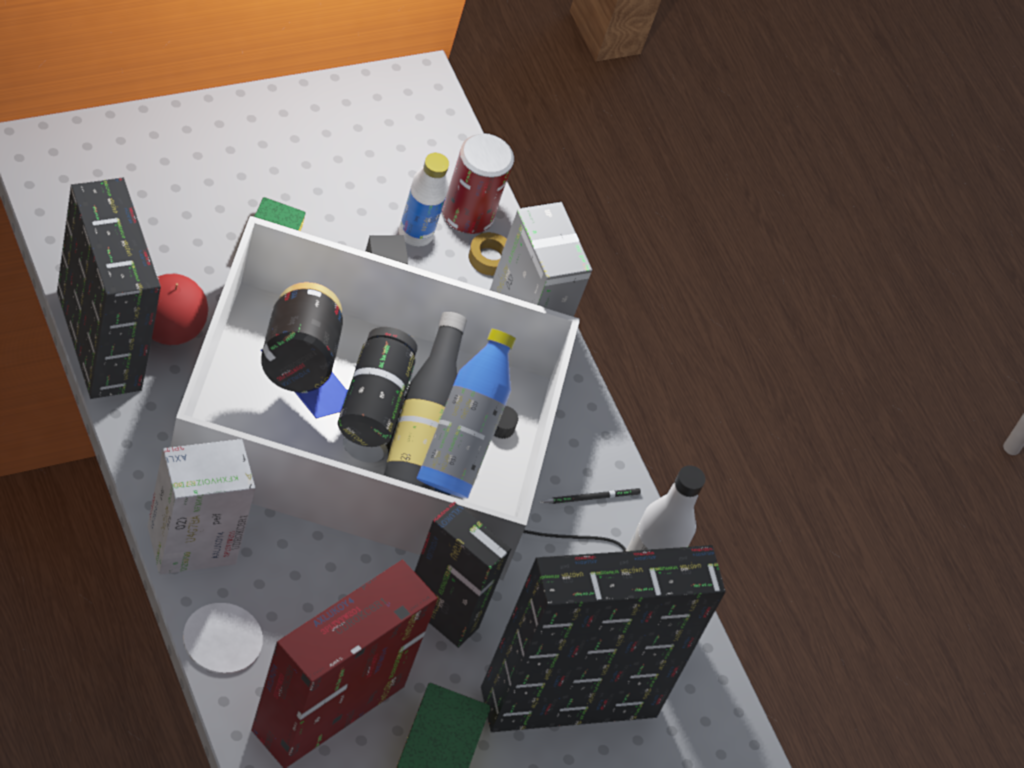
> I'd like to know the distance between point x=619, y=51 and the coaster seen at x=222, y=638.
About 6.6 feet.
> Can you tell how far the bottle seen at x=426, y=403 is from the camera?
About 10.0 feet.
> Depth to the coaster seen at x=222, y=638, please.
About 9.6 feet.
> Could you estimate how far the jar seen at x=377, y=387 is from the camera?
About 9.9 feet.
